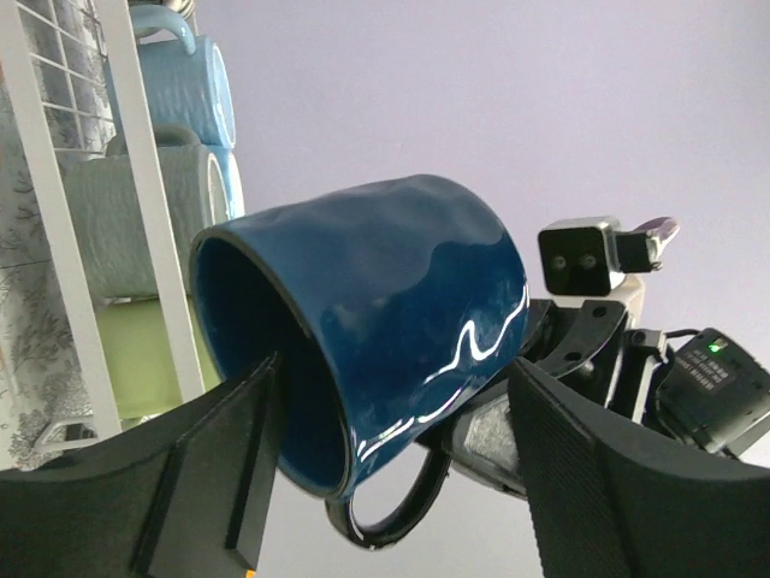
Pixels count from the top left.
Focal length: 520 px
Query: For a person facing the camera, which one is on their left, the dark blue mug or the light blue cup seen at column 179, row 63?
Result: the dark blue mug
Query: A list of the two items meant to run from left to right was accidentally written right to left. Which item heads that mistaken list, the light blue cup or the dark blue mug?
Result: the dark blue mug
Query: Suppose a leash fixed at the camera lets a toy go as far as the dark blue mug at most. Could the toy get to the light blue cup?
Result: no
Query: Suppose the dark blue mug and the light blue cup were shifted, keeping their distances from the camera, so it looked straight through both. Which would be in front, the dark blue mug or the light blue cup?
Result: the dark blue mug
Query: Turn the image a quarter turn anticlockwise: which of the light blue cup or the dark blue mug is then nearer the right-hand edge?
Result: the dark blue mug
